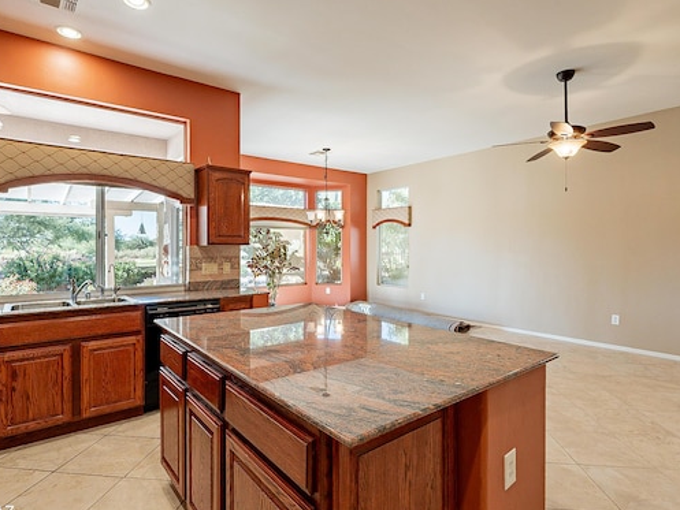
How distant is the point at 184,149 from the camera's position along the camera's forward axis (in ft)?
12.1

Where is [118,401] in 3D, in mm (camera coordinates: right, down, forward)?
(-1663, 1094, 2881)

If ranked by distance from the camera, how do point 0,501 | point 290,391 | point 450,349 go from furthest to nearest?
1. point 0,501
2. point 450,349
3. point 290,391

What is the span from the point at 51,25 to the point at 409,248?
6.31 m

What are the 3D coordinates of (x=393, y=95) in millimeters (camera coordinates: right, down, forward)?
(568, -1724, 4128)

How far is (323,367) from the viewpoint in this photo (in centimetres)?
138

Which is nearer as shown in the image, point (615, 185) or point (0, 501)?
point (0, 501)

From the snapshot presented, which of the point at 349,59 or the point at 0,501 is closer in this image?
the point at 0,501

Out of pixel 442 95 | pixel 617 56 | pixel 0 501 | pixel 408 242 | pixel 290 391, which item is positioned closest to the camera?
pixel 290 391

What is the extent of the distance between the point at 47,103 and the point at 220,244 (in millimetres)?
1819

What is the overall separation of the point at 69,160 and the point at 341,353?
2.81 metres

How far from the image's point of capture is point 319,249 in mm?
8312

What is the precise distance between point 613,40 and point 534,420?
3118mm

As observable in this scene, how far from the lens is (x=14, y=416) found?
2505mm

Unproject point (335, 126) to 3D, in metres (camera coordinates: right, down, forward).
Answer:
(-0.06, -1.75, 5.20)

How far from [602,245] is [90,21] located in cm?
596

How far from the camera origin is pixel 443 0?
2533mm

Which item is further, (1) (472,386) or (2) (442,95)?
(2) (442,95)

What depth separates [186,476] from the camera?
1.81 m

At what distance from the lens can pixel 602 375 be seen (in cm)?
407

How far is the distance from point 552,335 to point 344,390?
5508mm

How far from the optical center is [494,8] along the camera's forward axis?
103 inches

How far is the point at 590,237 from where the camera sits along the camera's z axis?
523 cm
